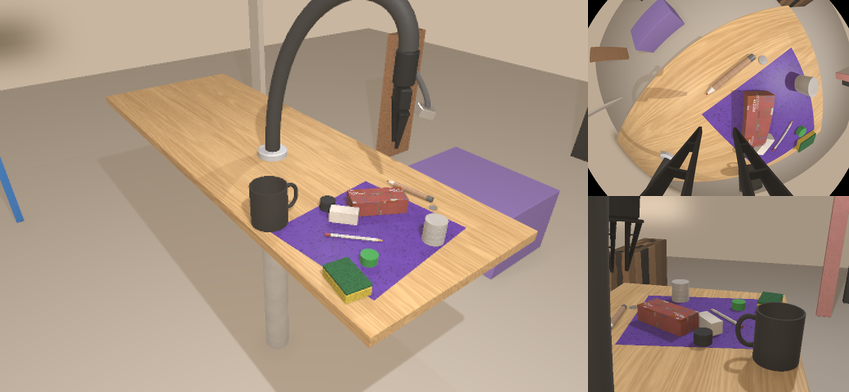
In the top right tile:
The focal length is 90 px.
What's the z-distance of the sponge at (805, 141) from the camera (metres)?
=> 0.207 metres
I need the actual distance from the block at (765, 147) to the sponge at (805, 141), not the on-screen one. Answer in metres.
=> 0.195 metres
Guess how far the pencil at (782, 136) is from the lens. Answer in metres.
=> 0.232 metres
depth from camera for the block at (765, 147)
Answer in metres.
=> 0.218 metres
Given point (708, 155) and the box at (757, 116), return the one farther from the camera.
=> point (708, 155)
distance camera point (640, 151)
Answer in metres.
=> 0.371 metres
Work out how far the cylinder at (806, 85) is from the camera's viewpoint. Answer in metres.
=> 0.140 metres
